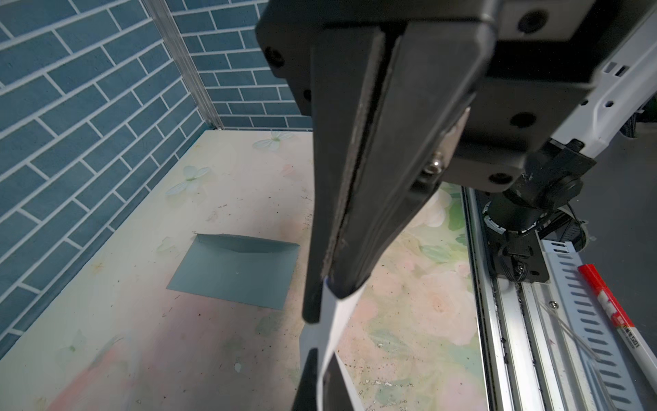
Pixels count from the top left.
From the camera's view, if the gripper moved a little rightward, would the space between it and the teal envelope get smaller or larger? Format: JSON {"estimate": "larger"}
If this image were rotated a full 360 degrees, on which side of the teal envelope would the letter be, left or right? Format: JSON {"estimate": "right"}
